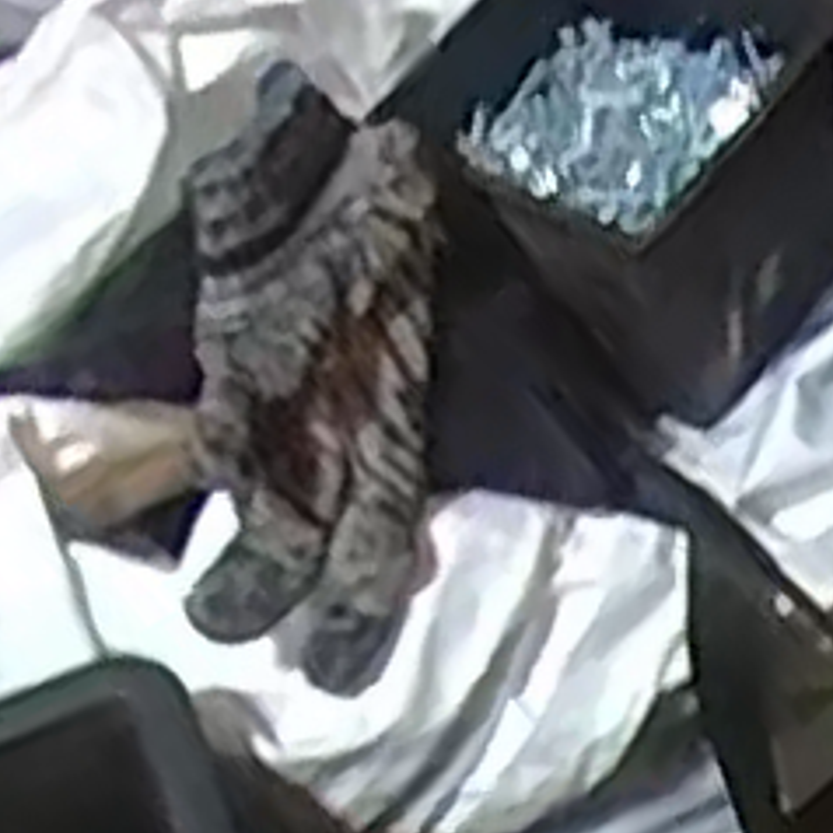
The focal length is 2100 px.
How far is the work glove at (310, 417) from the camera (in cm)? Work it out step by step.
Edge pixels: (310, 81), (310, 681)
Actual size ≈ 18.9 cm
Size in the image = 681 - 81 = 600 px
Distance from the camera = focal length · actual size / size in the image = 2100 · 18.9 / 600 = 66.2 cm
